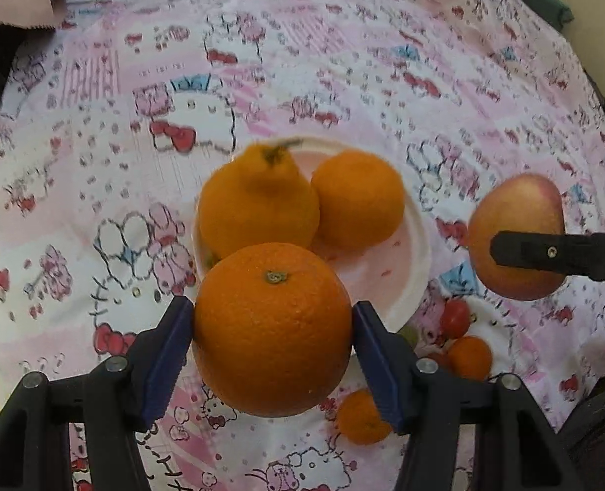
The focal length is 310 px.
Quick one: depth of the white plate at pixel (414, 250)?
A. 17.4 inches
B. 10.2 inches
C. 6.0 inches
B. 10.2 inches
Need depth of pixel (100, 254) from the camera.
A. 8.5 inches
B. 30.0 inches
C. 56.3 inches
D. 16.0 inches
A. 8.5 inches
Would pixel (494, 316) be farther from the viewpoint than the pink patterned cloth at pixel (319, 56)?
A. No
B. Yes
A. No
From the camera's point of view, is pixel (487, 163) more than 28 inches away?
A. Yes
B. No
B. No
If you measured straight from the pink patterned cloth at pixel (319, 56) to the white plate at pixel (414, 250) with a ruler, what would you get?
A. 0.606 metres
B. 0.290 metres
B. 0.290 metres
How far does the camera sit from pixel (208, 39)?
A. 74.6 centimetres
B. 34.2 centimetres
B. 34.2 centimetres
